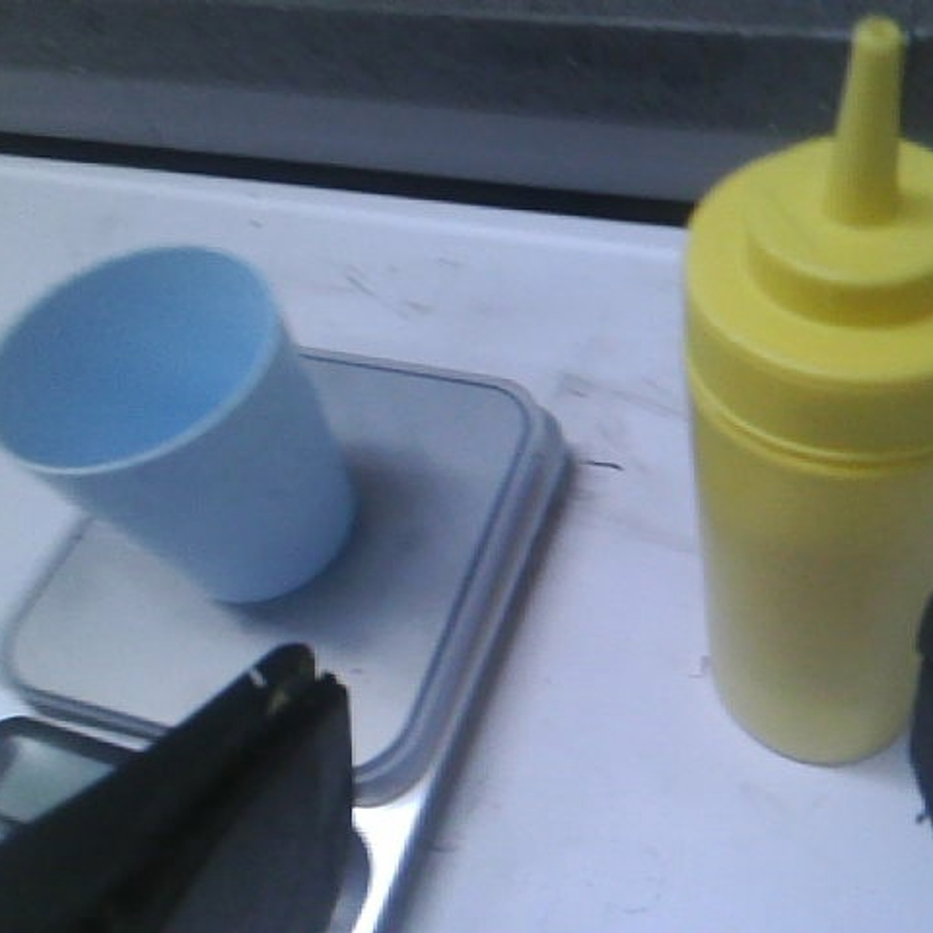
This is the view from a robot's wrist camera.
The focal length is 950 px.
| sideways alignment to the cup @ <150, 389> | 5 inches to the left |
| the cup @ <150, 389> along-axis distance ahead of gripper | 6 inches |
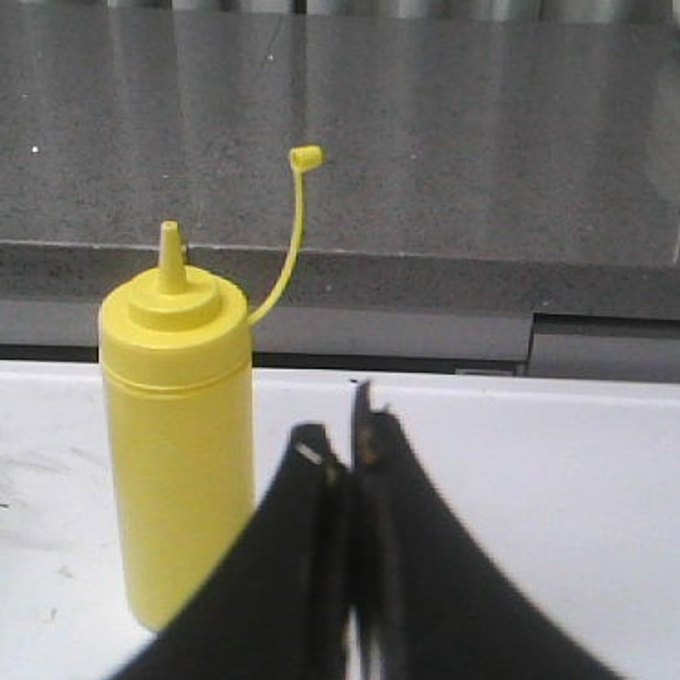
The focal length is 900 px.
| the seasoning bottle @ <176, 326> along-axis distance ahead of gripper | 9 inches |
